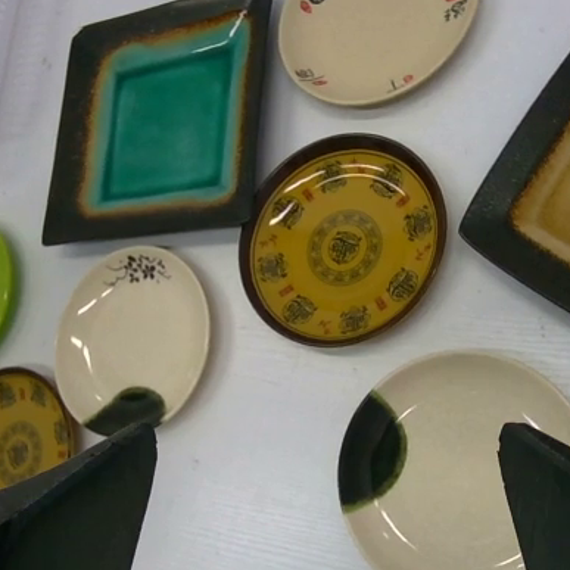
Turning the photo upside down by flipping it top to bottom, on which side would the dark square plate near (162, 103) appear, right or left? left
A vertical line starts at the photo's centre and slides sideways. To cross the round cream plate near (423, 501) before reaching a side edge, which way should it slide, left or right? right
